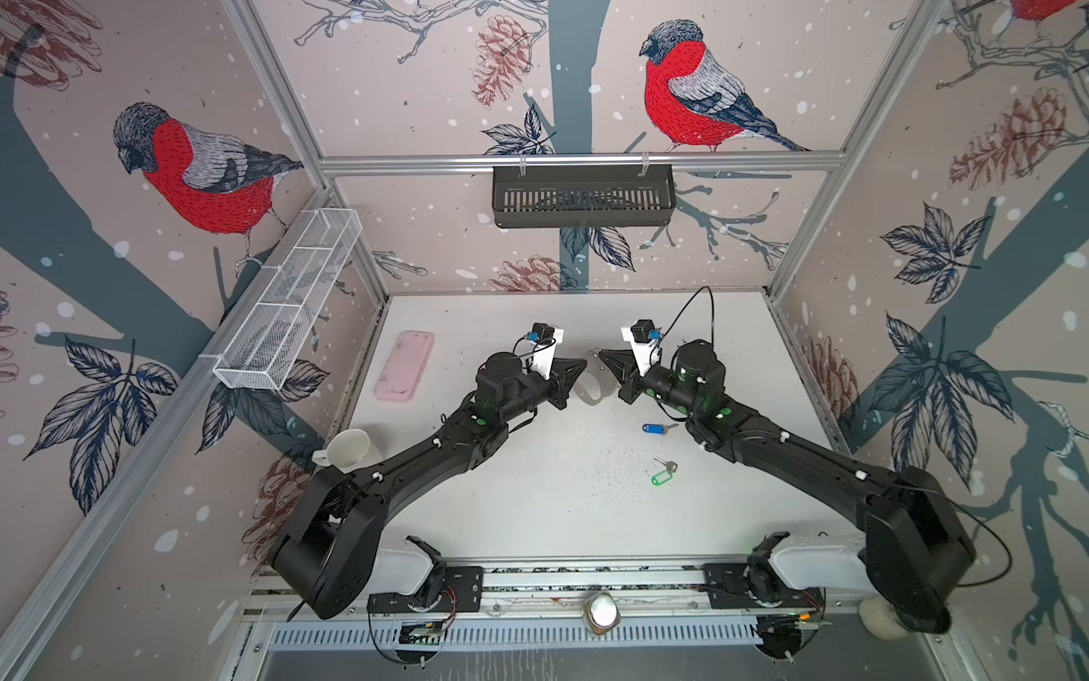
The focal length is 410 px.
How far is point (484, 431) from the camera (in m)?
0.623
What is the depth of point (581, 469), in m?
0.895
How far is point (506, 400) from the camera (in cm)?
65.1
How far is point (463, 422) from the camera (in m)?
0.628
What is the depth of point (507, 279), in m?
1.268
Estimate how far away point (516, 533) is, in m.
0.817
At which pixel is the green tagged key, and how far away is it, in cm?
(662, 477), 88.3 cm
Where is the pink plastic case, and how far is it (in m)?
(399, 380), 1.030 m
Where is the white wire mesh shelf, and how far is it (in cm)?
(307, 266), 87.9 cm
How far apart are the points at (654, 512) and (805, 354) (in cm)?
64.3
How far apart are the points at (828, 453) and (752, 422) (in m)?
0.102
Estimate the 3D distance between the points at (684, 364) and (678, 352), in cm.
2.4
